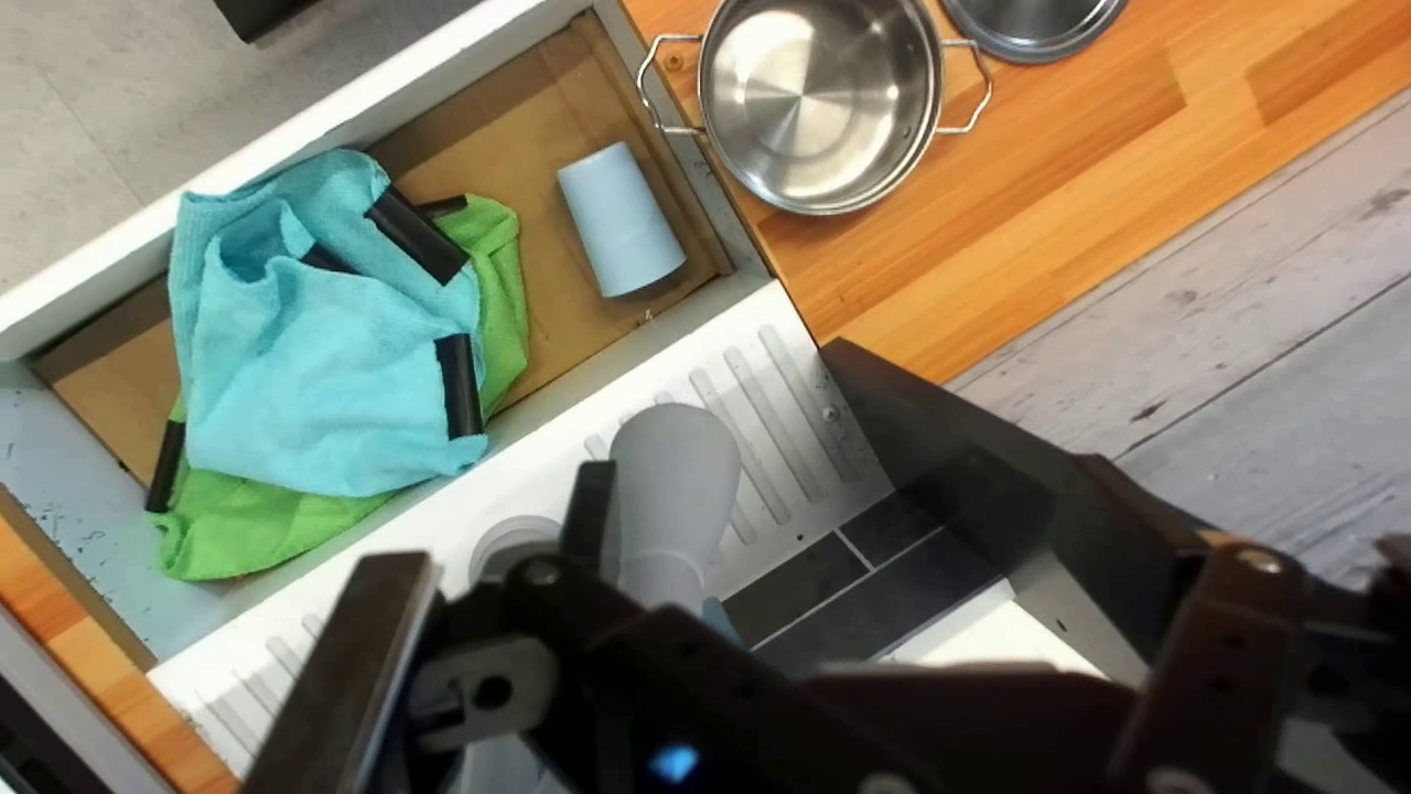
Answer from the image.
To get the cup onto the pot @ (x=820, y=75), is the required image direction down or up?
up

Taking the blue cloth @ (x=305, y=340) as the reference point, is the pot @ (x=820, y=75) to the right or to the left in the picture?
right

Toward the blue cloth @ (x=305, y=340): must the cup shift left or right in the frame?
left

Does the cup measure over 20 mm across?
yes

For reaching the pot @ (x=820, y=75), does the blue cloth @ (x=305, y=340) go up or down in the picture?
up

